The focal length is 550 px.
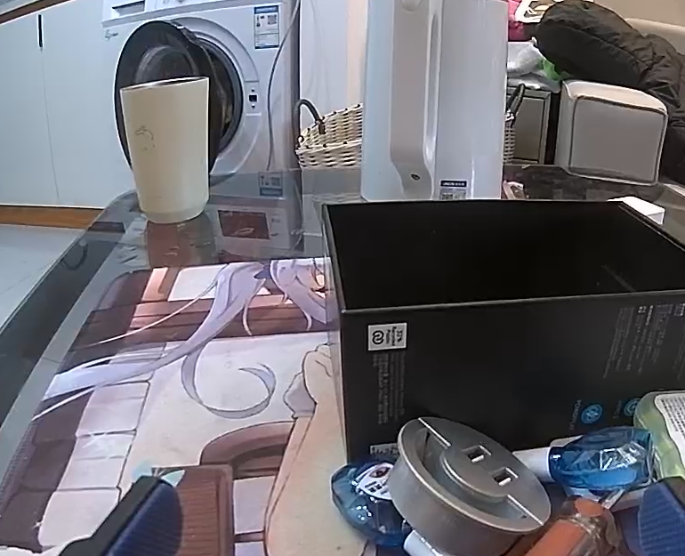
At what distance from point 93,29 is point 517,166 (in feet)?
4.676

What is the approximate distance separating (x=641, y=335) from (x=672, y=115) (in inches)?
39.43

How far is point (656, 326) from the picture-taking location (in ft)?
0.615

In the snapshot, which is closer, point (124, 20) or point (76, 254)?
point (76, 254)

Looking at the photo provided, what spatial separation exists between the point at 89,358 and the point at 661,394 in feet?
0.949

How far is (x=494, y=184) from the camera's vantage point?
51.8 centimetres

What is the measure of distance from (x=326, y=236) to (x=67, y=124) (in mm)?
1770

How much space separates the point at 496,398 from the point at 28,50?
2.038m

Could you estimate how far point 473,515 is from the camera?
5.58 inches

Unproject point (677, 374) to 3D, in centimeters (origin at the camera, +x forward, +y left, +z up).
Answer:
(20.0, -14.3, -4.0)

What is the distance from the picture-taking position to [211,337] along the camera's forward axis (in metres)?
0.303

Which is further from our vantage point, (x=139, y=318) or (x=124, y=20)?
(x=124, y=20)

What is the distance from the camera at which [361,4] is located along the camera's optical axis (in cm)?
125.1

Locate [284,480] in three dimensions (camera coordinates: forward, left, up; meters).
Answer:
(0.203, 0.024, -0.078)

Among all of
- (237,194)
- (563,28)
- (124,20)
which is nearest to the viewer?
(237,194)

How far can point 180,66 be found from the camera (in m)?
1.256

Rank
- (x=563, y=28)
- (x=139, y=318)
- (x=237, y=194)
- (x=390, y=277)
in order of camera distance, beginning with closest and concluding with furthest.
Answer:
1. (x=390, y=277)
2. (x=139, y=318)
3. (x=237, y=194)
4. (x=563, y=28)

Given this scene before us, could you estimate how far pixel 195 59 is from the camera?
45.95 inches

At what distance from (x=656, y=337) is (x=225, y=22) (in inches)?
51.83

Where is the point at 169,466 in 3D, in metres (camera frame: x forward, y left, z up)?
(0.210, 0.074, -0.076)

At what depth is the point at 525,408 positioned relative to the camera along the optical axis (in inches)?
7.73

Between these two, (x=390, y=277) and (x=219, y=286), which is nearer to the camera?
(x=390, y=277)

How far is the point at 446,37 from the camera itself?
1.427 feet
